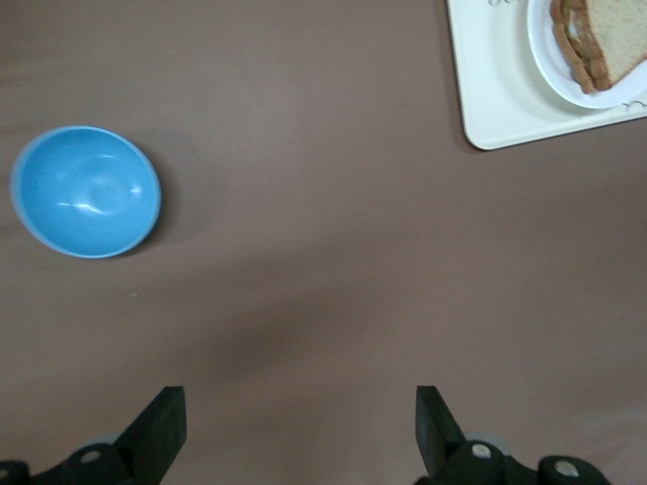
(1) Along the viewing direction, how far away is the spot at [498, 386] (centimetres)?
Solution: 59.8 centimetres.
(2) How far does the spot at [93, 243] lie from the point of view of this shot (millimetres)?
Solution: 424 millimetres.
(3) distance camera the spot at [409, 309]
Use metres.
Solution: 0.548 metres.
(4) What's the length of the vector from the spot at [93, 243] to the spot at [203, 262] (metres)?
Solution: 0.121 metres.
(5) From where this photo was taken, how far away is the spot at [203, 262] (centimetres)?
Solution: 48.4 centimetres.
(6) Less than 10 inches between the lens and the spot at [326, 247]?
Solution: No.
